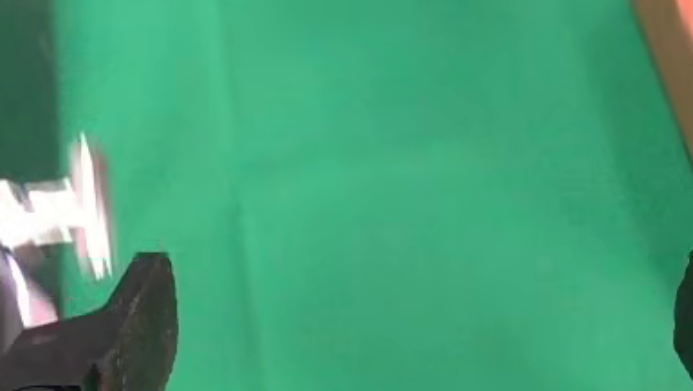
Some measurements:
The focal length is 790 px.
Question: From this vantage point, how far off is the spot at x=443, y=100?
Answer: ~0.455 m.

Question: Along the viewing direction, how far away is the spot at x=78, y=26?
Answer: ~0.476 m.

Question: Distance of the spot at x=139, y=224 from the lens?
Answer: ~0.419 m.

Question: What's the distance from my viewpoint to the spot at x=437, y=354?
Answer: ~0.388 m.

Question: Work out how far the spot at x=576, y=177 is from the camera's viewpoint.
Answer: ~0.433 m.

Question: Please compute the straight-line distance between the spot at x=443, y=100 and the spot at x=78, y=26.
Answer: ~0.219 m.

